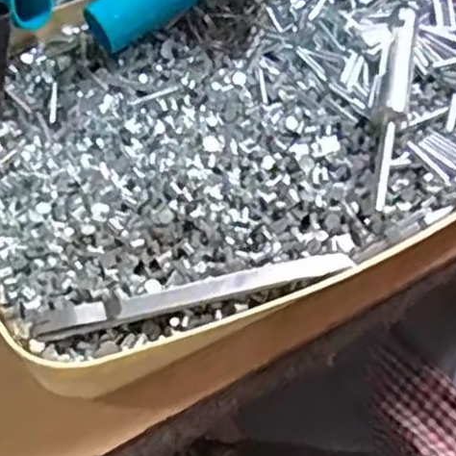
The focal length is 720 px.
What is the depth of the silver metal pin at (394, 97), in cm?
38.7
